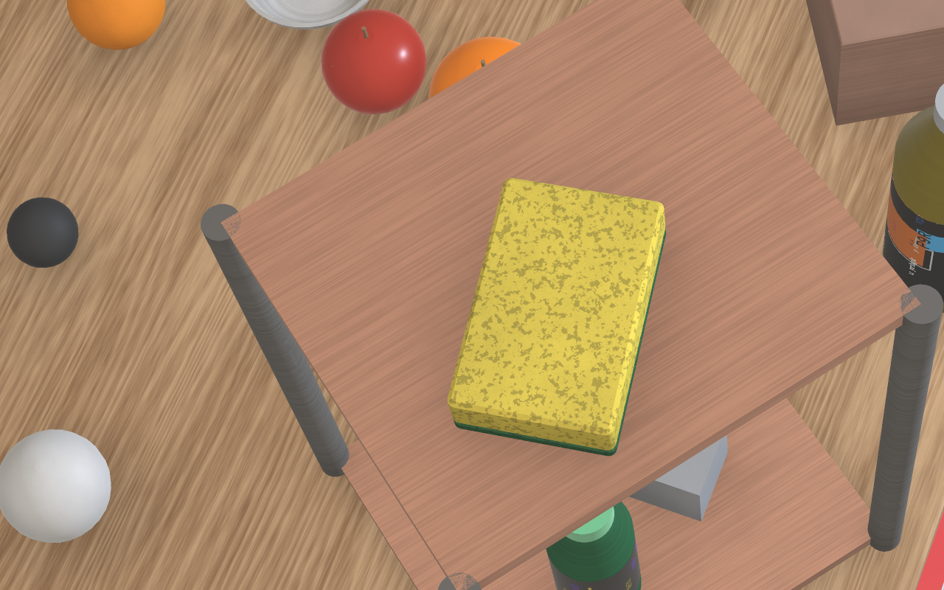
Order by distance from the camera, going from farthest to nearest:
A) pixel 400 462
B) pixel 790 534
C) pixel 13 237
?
1. pixel 13 237
2. pixel 790 534
3. pixel 400 462

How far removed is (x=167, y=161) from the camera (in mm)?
1409

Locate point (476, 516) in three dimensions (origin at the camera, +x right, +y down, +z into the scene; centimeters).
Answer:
(0.2, 9.4, 95.8)

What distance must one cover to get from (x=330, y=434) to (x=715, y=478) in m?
0.216

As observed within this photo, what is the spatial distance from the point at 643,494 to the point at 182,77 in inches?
16.19

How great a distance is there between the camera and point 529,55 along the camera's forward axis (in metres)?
1.047

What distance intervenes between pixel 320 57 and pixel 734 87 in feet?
1.497

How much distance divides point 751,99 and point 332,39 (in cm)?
41.1

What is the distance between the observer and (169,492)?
1317 millimetres

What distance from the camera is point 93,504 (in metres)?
1.274

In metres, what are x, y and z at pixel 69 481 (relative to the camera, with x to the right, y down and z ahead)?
(-0.224, 0.104, 1.263)

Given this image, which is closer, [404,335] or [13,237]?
[404,335]

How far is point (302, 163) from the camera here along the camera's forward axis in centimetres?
139.8

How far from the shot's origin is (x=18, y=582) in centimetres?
130.5

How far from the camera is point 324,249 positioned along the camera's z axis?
3.340ft

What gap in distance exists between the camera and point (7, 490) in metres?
1.268
